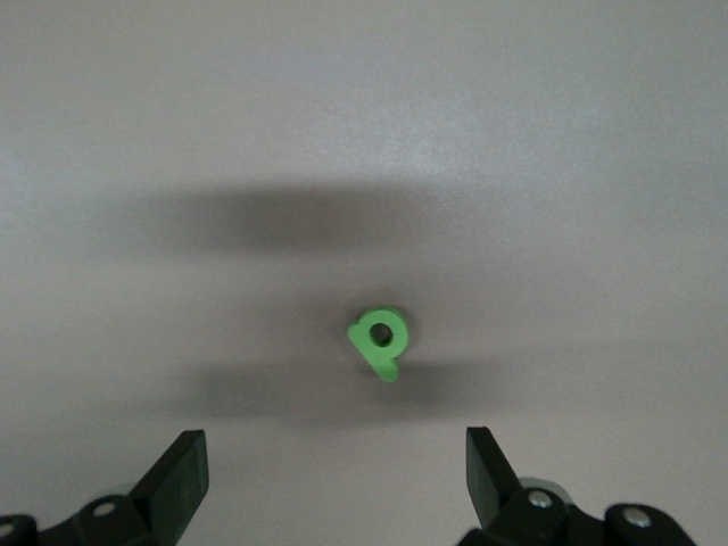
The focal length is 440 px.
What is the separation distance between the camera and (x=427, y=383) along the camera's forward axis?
0.212m

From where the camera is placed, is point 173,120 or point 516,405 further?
point 516,405

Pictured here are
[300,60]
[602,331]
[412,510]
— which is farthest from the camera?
[412,510]

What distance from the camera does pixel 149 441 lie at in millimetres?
221

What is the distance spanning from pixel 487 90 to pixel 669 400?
171mm

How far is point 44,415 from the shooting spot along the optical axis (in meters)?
0.219

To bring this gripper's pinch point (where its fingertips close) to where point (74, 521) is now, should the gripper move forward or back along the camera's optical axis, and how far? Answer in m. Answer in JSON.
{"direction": "back", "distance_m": 0.064}

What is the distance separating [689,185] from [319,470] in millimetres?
218

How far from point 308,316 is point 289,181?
63 mm

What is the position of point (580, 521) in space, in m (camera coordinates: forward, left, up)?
(0.102, -0.050, -0.058)

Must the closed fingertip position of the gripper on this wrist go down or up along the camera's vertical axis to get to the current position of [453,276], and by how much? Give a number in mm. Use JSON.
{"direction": "up", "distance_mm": 59}

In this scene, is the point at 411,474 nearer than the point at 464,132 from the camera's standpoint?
No

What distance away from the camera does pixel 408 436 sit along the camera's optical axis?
8.56 inches

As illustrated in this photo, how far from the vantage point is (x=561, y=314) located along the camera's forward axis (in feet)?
0.669

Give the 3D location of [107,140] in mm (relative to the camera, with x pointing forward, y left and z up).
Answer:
(192, 114, 59)

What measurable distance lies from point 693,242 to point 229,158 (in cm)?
21.0

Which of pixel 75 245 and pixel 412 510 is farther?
pixel 412 510

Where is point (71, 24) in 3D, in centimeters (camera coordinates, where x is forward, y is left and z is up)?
(18.3, 12.4, 10.5)

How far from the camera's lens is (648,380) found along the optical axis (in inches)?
8.24

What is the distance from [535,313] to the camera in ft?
0.670

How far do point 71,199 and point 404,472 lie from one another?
0.205 metres

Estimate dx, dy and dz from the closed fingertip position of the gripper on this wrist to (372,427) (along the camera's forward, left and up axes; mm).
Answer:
(53, -14, -15)

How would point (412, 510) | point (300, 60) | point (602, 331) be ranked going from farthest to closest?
point (412, 510) → point (602, 331) → point (300, 60)

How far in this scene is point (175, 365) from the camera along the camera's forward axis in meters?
0.213

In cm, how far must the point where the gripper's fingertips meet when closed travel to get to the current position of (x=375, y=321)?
5.5

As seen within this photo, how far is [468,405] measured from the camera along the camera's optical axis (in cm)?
21.4

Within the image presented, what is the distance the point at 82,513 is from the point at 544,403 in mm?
188
